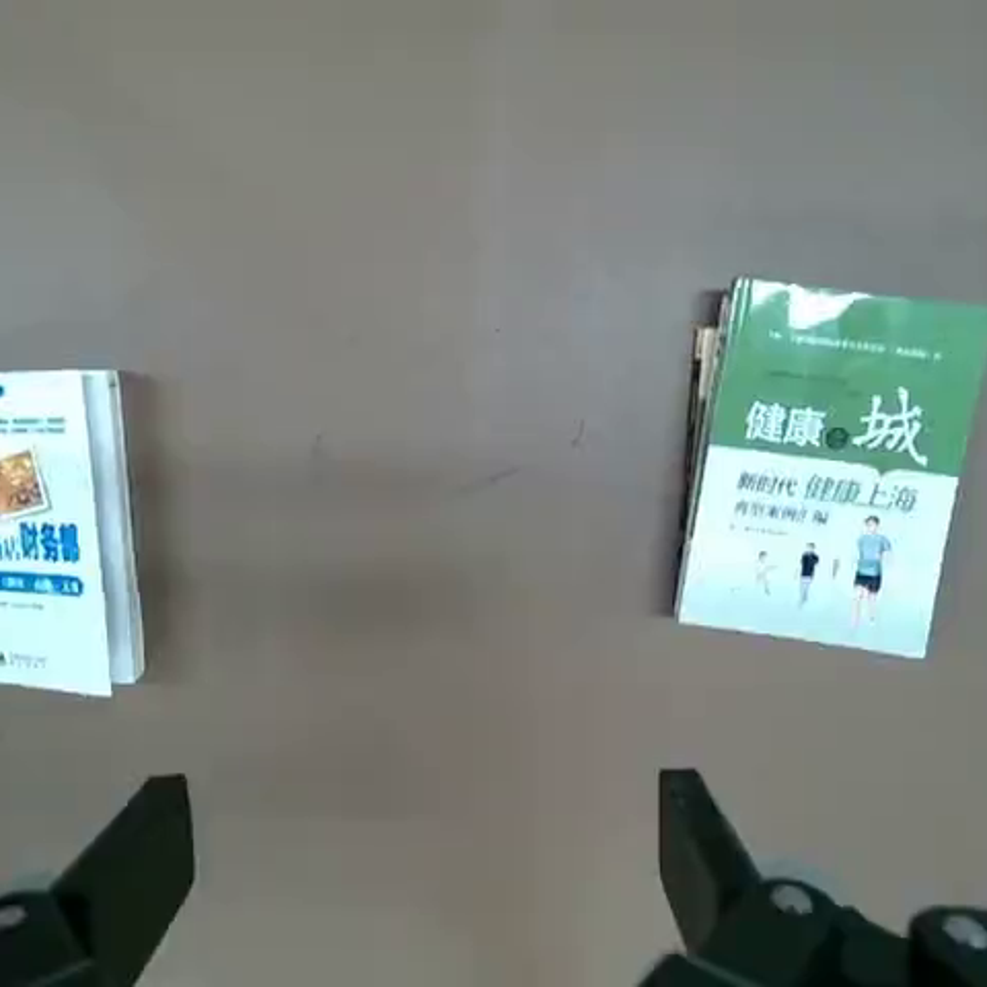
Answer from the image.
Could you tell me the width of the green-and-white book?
About 181 mm

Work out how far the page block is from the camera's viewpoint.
About 602 mm

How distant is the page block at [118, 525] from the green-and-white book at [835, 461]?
About 521 mm

